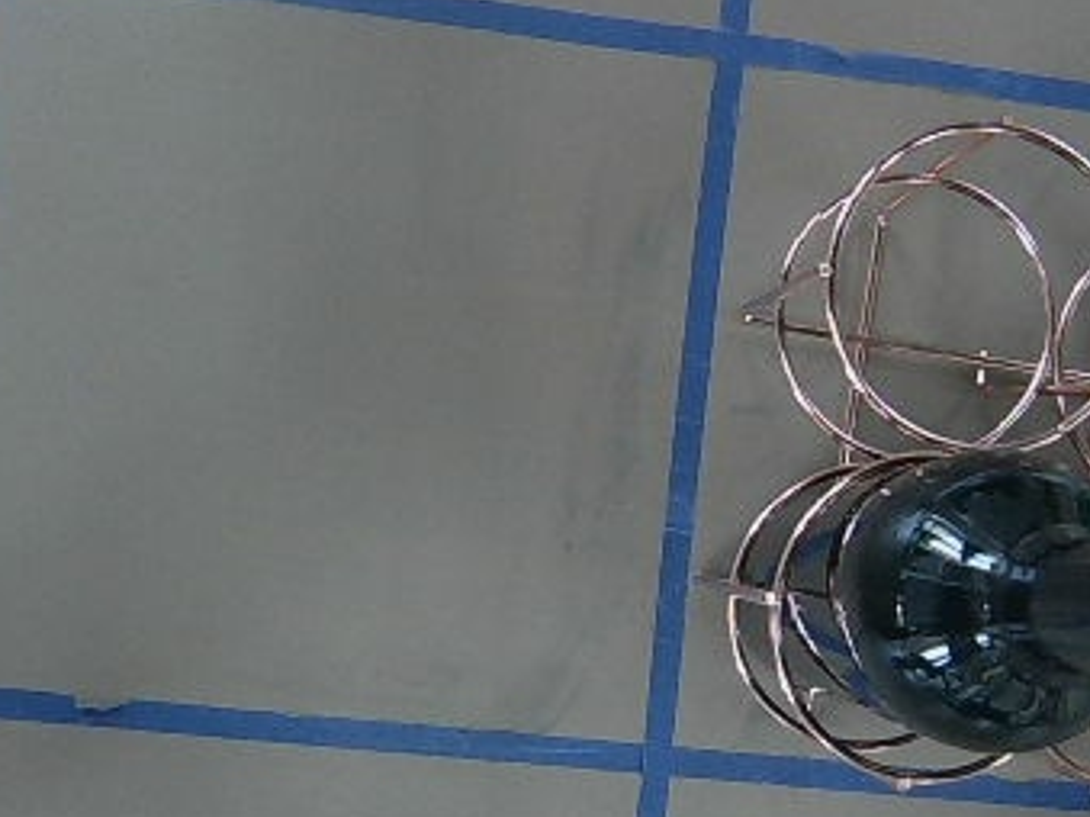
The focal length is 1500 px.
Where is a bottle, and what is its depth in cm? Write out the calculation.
Location: (979, 593)
Opposite edges: (997, 750), (1087, 481)
Size in the image = √((1087 − 997)² + (750 − 481)²) = 284 px
Actual size ≈ 6.5 cm
Depth = focal length × actual size / size in the image = 1500 × 6.5 / 284 = 34.3 cm
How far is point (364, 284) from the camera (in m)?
0.487
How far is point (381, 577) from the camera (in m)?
0.491
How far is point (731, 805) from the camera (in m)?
0.505
